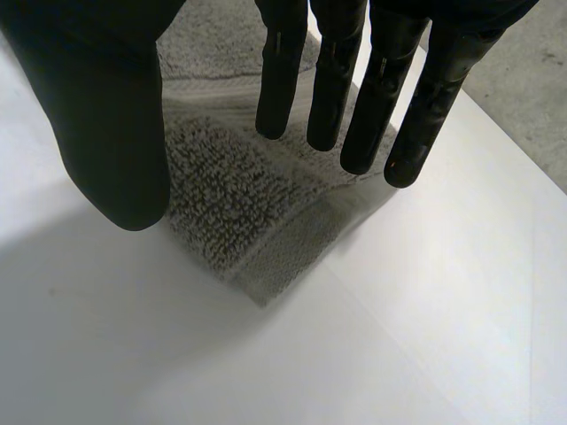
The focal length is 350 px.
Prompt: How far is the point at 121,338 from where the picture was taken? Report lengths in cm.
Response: Looks like 10.4 cm.

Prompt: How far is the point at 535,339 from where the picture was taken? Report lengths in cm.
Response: Looks like 23.8 cm.

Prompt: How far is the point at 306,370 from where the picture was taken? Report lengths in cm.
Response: Looks like 13.0 cm.

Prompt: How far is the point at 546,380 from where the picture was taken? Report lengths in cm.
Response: Looks like 21.9 cm.

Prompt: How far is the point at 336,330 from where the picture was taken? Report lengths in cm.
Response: Looks like 14.7 cm.

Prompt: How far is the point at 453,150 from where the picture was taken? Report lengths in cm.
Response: Looks like 35.4 cm.

